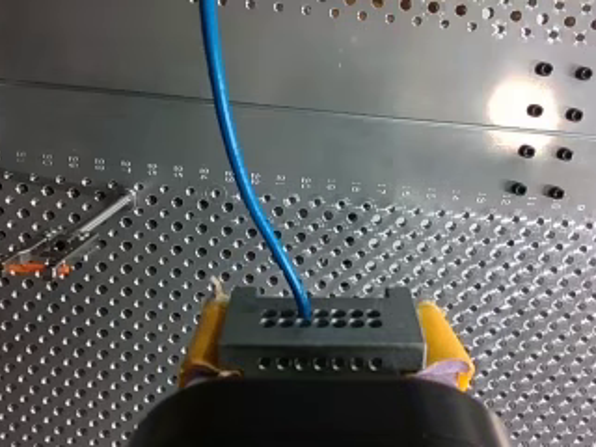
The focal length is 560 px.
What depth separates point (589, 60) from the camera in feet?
1.352

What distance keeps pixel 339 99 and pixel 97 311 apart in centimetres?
26.6

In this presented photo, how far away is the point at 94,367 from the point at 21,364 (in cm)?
6.2

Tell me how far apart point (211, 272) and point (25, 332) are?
0.168 m

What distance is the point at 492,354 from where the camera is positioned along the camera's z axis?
480 millimetres

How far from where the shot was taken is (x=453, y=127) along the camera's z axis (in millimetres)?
428

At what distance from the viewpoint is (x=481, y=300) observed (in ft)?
1.531

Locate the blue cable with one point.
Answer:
[237,176]

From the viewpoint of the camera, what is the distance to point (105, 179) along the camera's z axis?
1.455ft

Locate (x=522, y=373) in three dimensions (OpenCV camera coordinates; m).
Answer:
(0.197, 0.131, 0.485)

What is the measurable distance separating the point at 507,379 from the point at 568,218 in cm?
15.0

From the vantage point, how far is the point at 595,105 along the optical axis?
1.380 feet

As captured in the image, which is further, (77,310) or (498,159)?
(77,310)

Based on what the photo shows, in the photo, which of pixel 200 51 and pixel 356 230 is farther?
pixel 356 230

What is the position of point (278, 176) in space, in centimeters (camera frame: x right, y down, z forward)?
(-1.5, -3.7, 44.0)

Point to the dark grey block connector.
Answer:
(321,334)

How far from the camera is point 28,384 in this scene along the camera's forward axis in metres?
0.494

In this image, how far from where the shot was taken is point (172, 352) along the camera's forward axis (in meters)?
0.485
